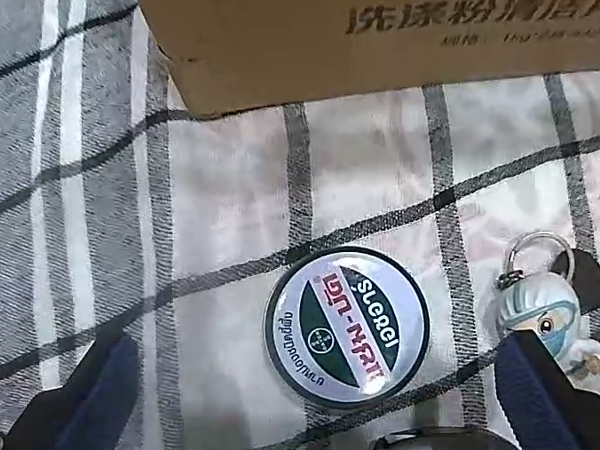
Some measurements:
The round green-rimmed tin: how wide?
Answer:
I'd estimate 4.7 centimetres.
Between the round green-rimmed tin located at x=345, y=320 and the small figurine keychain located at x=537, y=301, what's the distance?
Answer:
~5.7 centimetres
